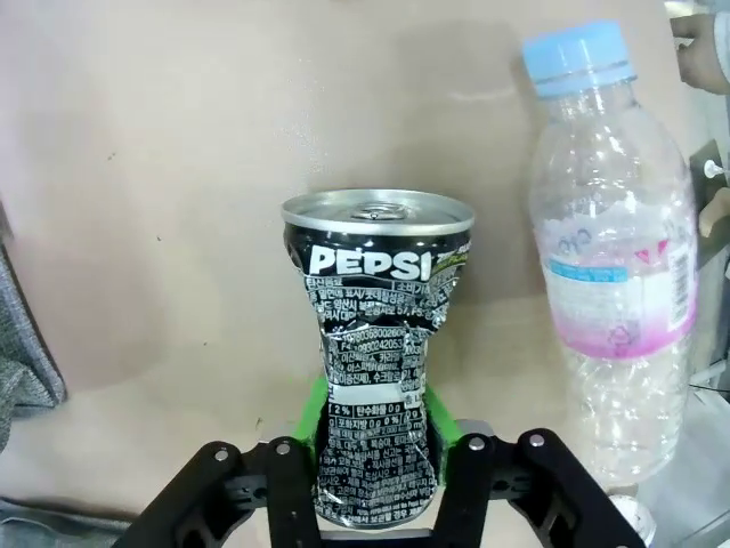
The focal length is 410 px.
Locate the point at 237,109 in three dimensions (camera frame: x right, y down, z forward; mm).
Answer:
(-42, -57, 124)

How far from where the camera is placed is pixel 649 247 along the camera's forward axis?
0.296 feet

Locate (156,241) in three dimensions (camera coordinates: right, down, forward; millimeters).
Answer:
(-78, -15, 140)

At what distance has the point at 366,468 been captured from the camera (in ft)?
0.359

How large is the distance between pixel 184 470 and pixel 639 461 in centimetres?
15.7

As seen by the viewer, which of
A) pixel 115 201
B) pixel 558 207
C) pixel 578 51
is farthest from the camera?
pixel 115 201

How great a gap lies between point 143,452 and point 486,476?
18.0 centimetres

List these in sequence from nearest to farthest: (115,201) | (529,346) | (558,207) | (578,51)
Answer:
(578,51), (558,207), (115,201), (529,346)

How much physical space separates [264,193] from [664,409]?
6.33 inches

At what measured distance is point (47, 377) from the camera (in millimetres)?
158

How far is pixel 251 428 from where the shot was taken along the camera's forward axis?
0.173 meters

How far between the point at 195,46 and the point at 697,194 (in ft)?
0.672

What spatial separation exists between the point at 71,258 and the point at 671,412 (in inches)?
9.59

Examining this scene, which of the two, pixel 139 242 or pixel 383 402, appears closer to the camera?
pixel 383 402

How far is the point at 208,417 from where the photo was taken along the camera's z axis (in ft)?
0.562

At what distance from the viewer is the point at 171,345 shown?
15.7 centimetres

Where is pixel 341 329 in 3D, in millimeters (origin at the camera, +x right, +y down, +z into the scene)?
(-6, 11, 100)

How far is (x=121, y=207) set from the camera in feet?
0.443

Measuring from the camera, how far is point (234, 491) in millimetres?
92

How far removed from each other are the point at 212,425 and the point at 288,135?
0.429ft

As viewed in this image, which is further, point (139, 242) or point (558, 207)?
point (139, 242)

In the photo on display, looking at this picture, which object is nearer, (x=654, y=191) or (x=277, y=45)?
(x=654, y=191)

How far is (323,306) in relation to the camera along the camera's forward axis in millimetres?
97
